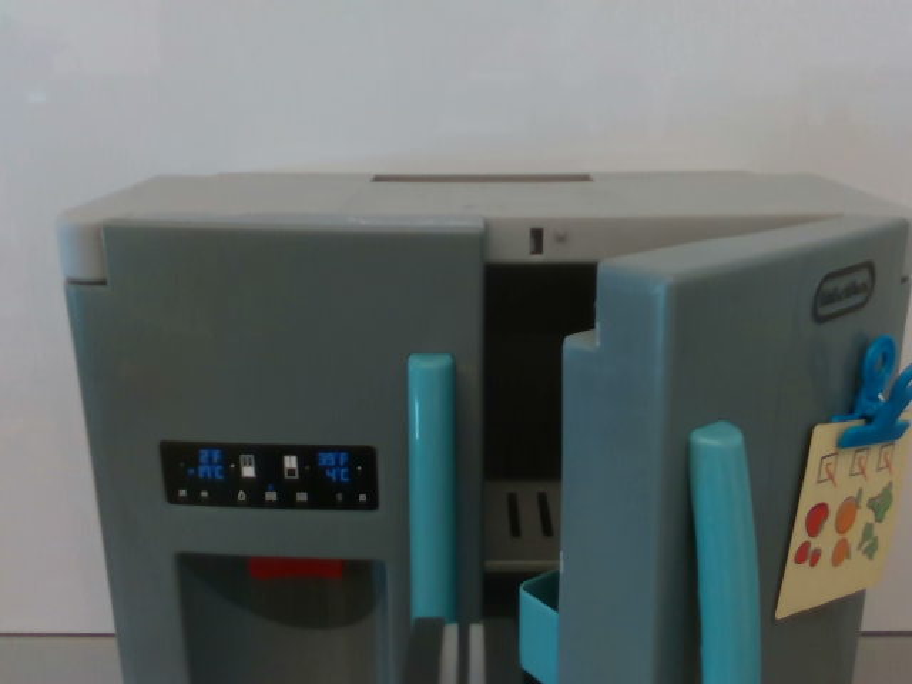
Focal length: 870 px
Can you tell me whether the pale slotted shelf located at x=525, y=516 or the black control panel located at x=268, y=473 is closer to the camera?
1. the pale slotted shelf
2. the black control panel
2
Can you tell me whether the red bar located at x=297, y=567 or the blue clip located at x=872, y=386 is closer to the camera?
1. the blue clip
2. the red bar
1
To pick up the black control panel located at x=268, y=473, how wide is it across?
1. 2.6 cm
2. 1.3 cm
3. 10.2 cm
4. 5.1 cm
1
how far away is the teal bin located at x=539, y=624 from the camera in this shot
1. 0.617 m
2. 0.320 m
2
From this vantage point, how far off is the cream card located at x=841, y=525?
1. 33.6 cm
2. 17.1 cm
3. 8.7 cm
1
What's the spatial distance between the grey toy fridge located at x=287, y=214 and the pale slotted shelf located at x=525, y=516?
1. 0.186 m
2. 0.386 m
1
